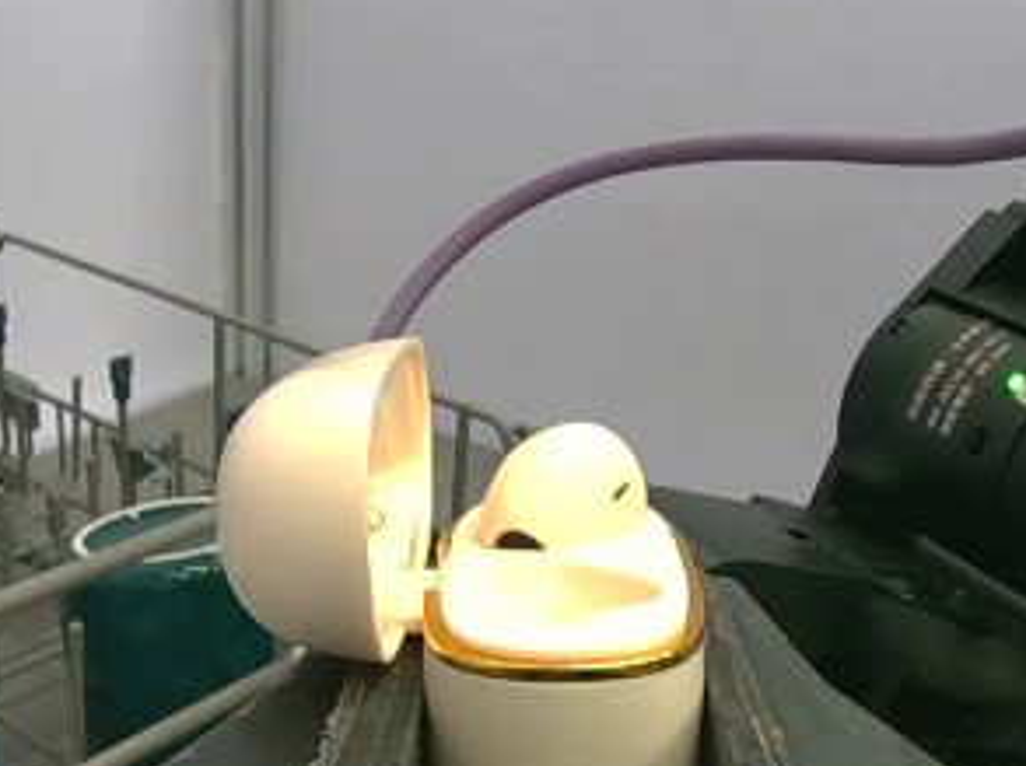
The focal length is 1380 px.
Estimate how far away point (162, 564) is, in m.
0.463
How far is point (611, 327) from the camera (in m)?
0.898
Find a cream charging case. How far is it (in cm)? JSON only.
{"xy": [565, 638], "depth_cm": 10.0}
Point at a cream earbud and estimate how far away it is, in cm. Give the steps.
Pixel: (572, 480)
Edge pixels: (491, 486), (646, 486)
Size in pixels = 646 - 491 = 155 px
True size ≈ 1.4 cm
Distance = focal length × true size / size in pixels = 1380 × 1.4 / 155 = 12.5 cm
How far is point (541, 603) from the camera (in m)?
0.104
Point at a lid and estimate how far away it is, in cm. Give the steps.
Pixel: (330, 459)
Edge pixels: (325, 358), (325, 652)
Size in pixels = 652 - 358 = 294 px
True size ≈ 2.2 cm
Distance = focal length × true size / size in pixels = 1380 × 2.2 / 294 = 10.3 cm
